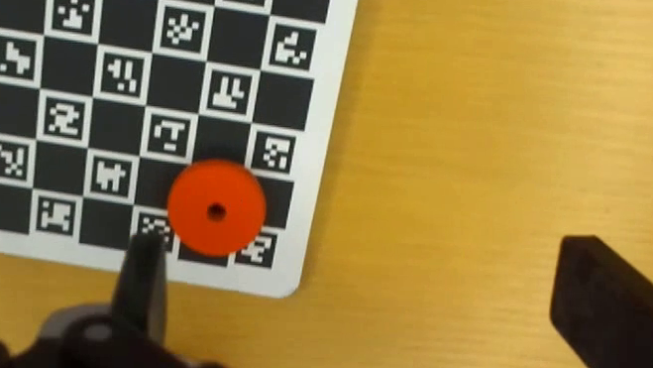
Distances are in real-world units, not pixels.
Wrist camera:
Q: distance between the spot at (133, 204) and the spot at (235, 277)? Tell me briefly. They're about 5.0 cm apart.
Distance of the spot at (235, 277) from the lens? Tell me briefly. Somewhere near 29.1 cm.
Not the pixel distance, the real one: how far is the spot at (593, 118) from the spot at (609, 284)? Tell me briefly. I get 16.1 cm.
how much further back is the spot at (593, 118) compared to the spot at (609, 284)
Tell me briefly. by 14.7 cm
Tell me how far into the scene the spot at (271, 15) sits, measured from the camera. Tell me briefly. It's 25.7 cm away.
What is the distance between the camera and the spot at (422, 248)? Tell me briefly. Roughly 30.3 cm.
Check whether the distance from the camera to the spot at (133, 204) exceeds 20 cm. Yes
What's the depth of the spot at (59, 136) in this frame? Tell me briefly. I'd estimate 26.5 cm.
